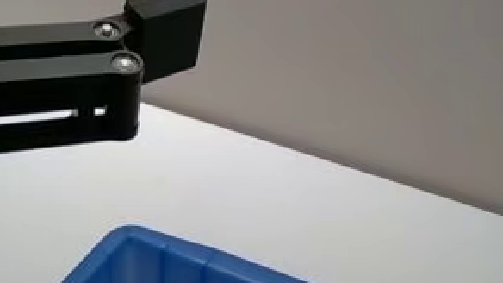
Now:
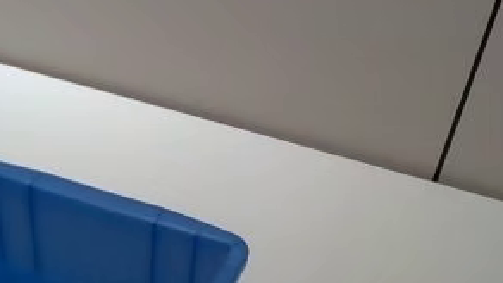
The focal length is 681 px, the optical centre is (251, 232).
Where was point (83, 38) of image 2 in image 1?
[219, 76]
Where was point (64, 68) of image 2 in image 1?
[196, 105]
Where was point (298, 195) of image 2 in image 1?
[456, 260]
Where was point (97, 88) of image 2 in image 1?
[229, 128]
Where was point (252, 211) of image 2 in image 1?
[410, 278]
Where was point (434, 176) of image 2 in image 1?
out of view
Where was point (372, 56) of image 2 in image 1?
out of view
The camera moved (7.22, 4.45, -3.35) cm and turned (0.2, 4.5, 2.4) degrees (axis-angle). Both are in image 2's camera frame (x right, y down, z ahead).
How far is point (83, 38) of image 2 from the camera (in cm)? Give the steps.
In image 1: (219, 76)
Lens distortion: small
With the camera's turn undone = (219, 76) rotated by (-0.2, -4.5, -2.4) degrees = (159, 80)
Shift in x = 159 - 83 = 76 px
Pixels from centre = 159 - 251 = -92 px
Depth = (focal length * move right - pixels from centre * move ahead) / shift = (681 * 7.22 - (-92) * (-3.35)) / 76 = (4916.82 - 308.2) / 76 = 4608.62 / 76 = 60.6 cm
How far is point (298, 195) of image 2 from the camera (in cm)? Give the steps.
In image 1: (456, 260)
Lens distortion: small
With the camera's turn undone = (456, 260) rotated by (-0.2, -4.5, -2.4) degrees = (400, 254)
Shift in x = 400 - 298 = 102 px
Pixels from centre = 400 - 251 = 149 px
Depth = (focal length * move right - pixels from centre * move ahead) / shift = (681 * 7.22 - 149 * (-3.35)) / 102 = (4916.82 - (-499.15)) / 102 = 5415.97 / 102 = 53.1 cm
